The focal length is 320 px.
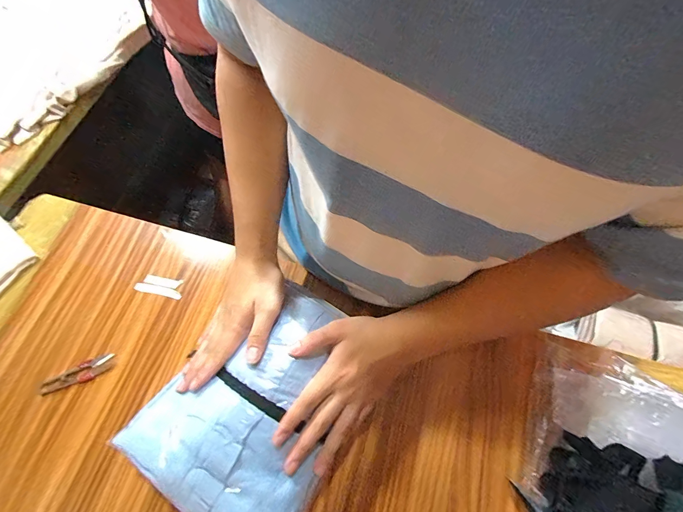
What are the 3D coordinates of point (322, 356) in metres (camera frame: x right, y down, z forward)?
(-0.023, 0.123, 0.393)

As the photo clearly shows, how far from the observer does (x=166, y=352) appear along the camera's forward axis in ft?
1.545

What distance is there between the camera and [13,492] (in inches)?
15.97

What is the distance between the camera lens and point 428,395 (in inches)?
17.39

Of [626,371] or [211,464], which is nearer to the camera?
[211,464]

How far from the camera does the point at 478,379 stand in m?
0.445

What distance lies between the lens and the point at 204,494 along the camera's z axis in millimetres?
316

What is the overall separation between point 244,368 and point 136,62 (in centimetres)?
81.2

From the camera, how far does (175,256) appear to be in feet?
1.722

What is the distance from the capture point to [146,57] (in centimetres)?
79.3

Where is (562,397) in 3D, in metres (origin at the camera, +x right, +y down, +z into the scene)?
(0.293, 0.187, 0.425)

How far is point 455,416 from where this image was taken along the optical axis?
43.0 centimetres

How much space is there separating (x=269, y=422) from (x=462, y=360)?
272 mm

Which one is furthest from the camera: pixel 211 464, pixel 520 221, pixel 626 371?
pixel 626 371

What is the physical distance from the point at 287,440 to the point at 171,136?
97.6cm

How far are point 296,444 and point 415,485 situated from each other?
172 millimetres

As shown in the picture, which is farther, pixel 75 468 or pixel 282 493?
pixel 75 468

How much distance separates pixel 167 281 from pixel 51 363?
19.1cm

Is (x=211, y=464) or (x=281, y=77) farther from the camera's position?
(x=211, y=464)

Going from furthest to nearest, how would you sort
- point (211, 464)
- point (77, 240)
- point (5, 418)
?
point (77, 240)
point (5, 418)
point (211, 464)

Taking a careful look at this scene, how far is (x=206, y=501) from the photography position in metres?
0.314

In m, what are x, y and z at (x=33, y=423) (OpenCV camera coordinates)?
(-0.419, 0.228, 0.438)

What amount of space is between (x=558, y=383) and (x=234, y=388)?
16.56 inches
